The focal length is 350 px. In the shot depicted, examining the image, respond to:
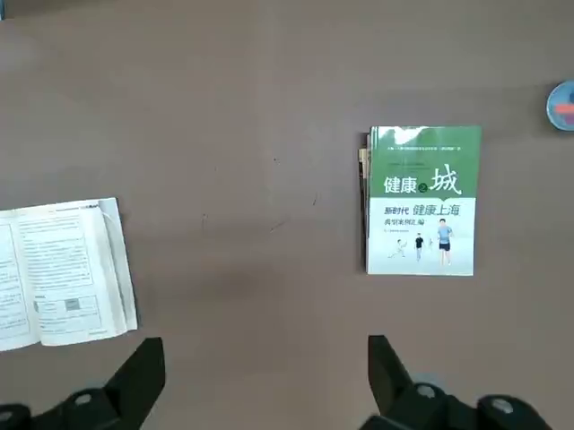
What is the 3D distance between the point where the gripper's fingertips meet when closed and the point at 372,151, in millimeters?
456

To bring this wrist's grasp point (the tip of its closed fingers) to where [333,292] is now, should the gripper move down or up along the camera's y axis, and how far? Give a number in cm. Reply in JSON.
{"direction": "down", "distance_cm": 8.0}

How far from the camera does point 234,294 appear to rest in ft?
2.028

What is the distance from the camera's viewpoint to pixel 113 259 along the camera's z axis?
0.594 metres

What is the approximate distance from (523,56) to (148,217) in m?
0.688

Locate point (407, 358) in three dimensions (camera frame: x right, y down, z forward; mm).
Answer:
(217, 259, 626)

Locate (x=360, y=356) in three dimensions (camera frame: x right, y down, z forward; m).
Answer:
(0.130, 0.255, 0.627)

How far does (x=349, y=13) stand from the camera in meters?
0.568

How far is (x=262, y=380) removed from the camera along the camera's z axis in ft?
2.079

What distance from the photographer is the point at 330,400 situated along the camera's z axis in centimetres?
63.6

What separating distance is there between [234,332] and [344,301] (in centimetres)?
20.6

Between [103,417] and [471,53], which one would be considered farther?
[471,53]

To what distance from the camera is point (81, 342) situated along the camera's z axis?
631mm

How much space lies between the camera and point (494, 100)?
1.899ft

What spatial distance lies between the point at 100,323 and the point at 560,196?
816 millimetres

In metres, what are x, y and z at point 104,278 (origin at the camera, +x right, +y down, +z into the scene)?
(-0.308, 0.104, 0.578)

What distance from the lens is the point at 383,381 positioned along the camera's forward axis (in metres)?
0.114

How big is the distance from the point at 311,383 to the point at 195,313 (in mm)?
247

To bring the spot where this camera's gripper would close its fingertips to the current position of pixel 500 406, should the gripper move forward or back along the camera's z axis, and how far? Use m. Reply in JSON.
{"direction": "back", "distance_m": 0.068}

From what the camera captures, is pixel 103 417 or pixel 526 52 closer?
pixel 103 417

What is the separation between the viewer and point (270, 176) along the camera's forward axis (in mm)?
596

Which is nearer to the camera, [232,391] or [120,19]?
[120,19]

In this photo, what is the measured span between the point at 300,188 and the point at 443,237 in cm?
24.9

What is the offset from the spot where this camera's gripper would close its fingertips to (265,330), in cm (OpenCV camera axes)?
(-3.1, 15.0, 46.9)

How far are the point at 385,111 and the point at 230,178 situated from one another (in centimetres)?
28.6
